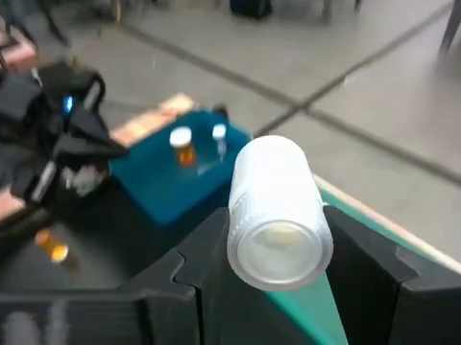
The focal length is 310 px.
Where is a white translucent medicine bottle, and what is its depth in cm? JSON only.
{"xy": [279, 239], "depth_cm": 8.9}
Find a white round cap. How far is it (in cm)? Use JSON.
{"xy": [181, 132], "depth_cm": 69.5}
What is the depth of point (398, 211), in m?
1.520
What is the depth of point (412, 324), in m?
0.056
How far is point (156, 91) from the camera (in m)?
2.652
